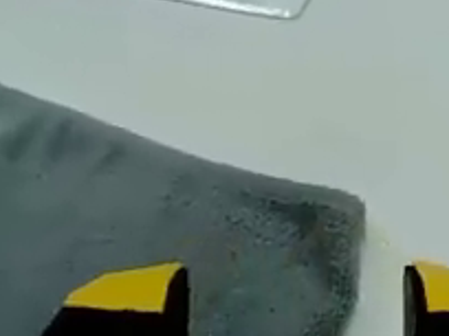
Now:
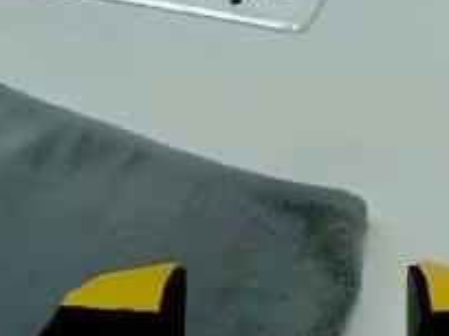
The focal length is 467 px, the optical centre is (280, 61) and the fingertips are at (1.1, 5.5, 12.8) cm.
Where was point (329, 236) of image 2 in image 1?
[323, 240]
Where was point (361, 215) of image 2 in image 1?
[358, 217]
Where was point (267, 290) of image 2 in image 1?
[255, 300]
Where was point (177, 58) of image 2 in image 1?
[162, 46]
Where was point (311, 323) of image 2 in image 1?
[304, 332]
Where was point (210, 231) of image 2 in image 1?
[192, 232]
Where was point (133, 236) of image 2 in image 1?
[109, 237]
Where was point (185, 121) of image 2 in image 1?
[169, 113]
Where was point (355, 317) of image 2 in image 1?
[351, 324]
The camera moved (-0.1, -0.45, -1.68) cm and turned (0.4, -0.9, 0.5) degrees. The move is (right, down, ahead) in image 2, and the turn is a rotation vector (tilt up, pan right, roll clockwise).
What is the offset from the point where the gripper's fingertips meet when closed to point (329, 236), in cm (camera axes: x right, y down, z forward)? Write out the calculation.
In image 1: (323, 240)
Lens distortion: too large to triangulate
Estimated depth ≈ 20.0 cm
Right of the camera ≈ 2.2 cm
Down from the camera ≈ 7.9 cm
From the fingertips = (right, down, depth) - fingertips = (2.2, 7.9, 20.0) - (1.1, 5.5, 12.8) = (1.1, 2.4, 7.2) cm
Would the fingertips close on that exact spot? no
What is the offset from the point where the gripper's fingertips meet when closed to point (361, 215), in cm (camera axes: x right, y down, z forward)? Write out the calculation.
In image 1: (358, 217)
Lens distortion: small
With the camera's turn undone = (358, 217) rotated by (-0.4, 0.9, -0.5) degrees = (367, 220)
Shift in x = 367 - 361 = 6 px, too small to triangulate
Estimated depth ≈ 20.6 cm
Right of the camera ≈ 3.7 cm
Down from the camera ≈ 7.2 cm
From the fingertips = (right, down, depth) - fingertips = (3.7, 7.2, 20.6) - (1.1, 5.5, 12.8) = (2.6, 1.7, 7.8) cm
Would the fingertips close on that exact spot? no
